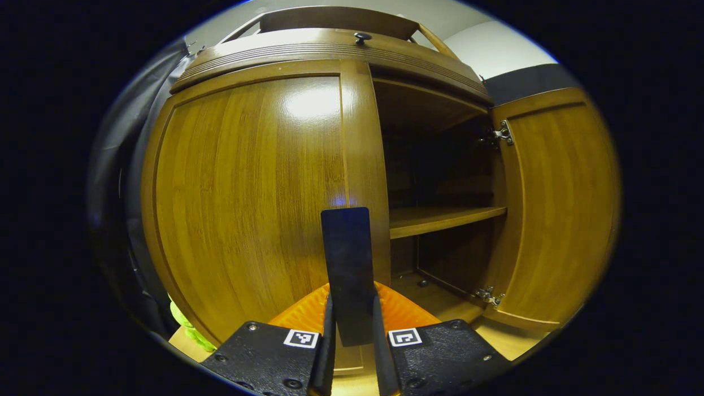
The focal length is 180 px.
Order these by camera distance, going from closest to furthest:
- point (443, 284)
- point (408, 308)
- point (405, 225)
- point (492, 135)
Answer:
point (408, 308)
point (405, 225)
point (492, 135)
point (443, 284)

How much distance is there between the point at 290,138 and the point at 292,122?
0.060ft

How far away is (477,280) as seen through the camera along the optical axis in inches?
12.26

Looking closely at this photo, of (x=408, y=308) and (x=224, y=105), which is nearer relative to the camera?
(x=408, y=308)

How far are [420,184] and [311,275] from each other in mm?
464

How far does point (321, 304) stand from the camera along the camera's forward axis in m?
0.097

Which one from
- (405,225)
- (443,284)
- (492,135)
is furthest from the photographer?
(443,284)

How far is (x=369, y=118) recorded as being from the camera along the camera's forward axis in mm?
154

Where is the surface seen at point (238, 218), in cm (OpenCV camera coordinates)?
(-9.7, 1.9, 13.1)

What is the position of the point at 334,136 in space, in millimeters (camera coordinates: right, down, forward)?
(-16, -62, 151)

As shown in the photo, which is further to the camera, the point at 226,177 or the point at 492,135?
the point at 492,135

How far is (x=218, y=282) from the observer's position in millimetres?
121

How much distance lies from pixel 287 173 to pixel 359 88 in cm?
12.1

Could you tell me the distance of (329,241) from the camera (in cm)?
10.7

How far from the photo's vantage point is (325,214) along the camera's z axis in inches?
4.22

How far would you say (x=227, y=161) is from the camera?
5.08 inches

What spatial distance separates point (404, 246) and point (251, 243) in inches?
21.64

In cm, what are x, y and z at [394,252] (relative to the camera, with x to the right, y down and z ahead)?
(14.7, 21.2, 58.5)

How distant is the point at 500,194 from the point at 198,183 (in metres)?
0.428

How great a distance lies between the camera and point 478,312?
266mm

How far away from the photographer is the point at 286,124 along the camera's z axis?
0.468 ft

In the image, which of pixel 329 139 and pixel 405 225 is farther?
pixel 405 225

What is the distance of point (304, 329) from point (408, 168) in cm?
54.0
